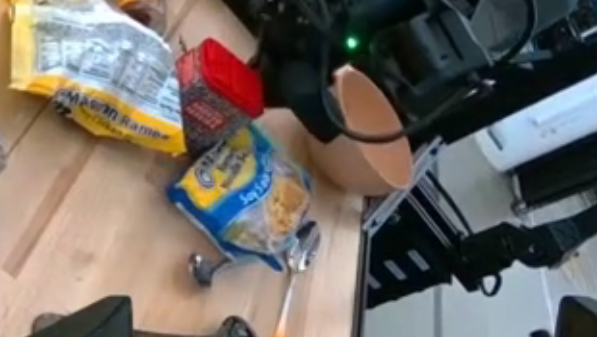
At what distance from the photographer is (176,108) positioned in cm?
46.5

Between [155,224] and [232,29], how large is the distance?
300mm

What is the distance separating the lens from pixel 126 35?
1.438 ft

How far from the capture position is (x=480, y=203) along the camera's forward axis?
11.430 feet

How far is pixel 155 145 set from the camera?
0.466m

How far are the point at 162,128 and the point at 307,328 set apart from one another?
9.05 inches

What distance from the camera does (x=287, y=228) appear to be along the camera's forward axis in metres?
0.531

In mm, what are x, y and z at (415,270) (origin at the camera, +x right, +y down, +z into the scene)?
(172, 152, 918)

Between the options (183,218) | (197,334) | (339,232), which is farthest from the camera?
(339,232)

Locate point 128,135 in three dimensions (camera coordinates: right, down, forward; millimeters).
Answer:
(-123, -23, 451)

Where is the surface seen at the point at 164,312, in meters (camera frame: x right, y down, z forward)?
(-0.095, 0.102, 0.434)

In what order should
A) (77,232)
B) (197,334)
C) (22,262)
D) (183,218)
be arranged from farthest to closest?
(183,218), (197,334), (77,232), (22,262)

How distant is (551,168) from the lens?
385.4 cm

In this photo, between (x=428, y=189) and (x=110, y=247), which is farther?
(x=428, y=189)

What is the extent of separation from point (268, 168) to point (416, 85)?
14.3 centimetres

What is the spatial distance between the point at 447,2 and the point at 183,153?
23.5 centimetres

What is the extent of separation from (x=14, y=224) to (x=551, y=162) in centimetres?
392.3

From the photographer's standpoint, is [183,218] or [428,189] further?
[428,189]

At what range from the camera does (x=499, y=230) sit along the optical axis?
0.904 meters

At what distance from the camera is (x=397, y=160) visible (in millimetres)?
734

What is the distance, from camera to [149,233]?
455mm

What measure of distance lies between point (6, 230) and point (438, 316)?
256.6cm

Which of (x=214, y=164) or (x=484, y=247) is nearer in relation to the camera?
(x=214, y=164)
